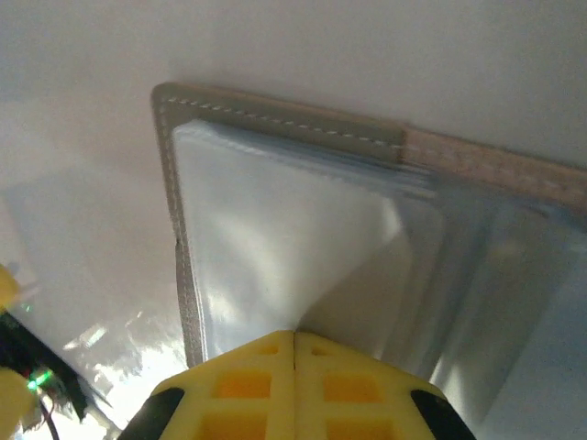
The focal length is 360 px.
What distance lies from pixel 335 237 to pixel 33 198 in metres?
0.165

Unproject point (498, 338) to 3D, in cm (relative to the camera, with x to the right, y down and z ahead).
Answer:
(3.9, 2.3, 6.8)

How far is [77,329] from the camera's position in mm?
223

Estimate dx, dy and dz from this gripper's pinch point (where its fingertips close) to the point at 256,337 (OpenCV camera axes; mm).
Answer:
(-11, 0, 8)

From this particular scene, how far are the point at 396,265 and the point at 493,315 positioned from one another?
20 millimetres

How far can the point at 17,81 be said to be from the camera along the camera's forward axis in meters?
0.130

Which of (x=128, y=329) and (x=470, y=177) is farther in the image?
(x=128, y=329)

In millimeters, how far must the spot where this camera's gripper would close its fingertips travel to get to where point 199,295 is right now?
34

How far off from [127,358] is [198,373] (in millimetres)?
154

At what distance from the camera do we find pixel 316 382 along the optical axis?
67 millimetres

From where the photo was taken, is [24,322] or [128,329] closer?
[128,329]

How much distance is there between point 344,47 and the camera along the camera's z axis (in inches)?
2.46

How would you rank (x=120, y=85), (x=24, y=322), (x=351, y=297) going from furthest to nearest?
(x=24, y=322)
(x=120, y=85)
(x=351, y=297)

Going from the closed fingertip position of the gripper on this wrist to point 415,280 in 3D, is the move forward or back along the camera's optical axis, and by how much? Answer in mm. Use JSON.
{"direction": "back", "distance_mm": 24}

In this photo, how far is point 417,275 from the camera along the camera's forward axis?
69 mm

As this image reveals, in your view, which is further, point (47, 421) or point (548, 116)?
point (47, 421)

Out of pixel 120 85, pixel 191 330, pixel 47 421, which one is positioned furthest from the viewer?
pixel 47 421

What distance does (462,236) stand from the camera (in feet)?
0.203

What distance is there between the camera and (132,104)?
0.329 feet

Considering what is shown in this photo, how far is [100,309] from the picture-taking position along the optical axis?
0.185 m

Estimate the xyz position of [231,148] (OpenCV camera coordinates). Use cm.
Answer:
(-1.3, -1.5, 7.6)

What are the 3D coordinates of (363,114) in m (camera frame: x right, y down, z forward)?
(0.013, -0.019, 0.066)

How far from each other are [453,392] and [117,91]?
0.379 ft

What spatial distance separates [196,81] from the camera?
84 mm

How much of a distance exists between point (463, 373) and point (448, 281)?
2.4 cm

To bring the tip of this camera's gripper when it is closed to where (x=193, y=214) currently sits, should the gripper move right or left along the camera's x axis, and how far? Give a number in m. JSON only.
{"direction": "left", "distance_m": 0.026}

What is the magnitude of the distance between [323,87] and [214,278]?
2.29 inches
